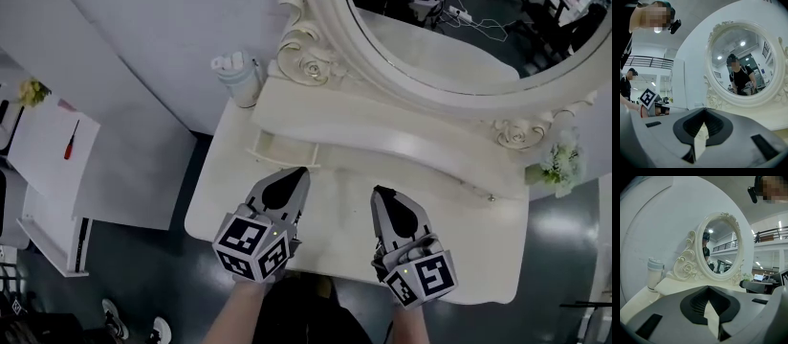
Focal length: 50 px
Seen from the camera, the surface at (667, 241) lies at a depth of 12 inches.
Comparing the surface at (726, 282) with the surface at (700, 281), the nearer to the camera is the surface at (700, 281).
The straight-line distance between the surface at (700, 281) and the surface at (680, 222) is 18 inches.
distance from the surface at (711, 213) to the surface at (726, 282) is roughly 25 inches
